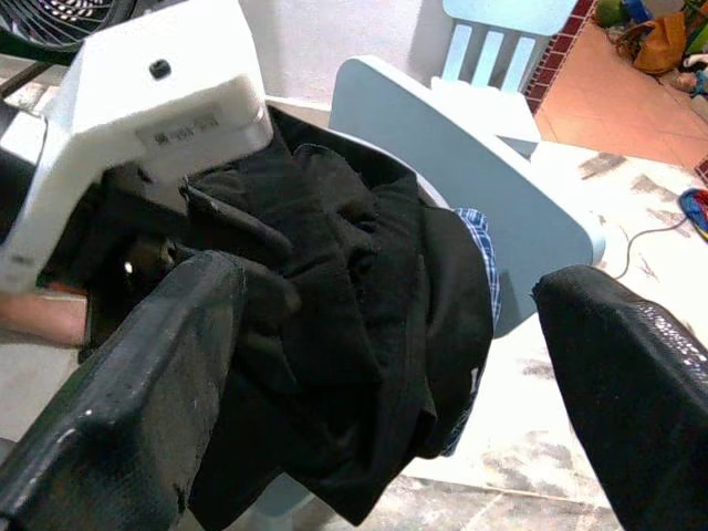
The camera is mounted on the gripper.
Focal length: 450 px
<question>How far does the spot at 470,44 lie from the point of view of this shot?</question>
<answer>122.0 centimeters</answer>
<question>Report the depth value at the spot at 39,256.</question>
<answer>13.5 centimeters</answer>
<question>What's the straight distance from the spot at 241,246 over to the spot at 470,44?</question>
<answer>120.8 centimeters</answer>
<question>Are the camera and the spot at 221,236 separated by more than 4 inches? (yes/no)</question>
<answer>yes</answer>
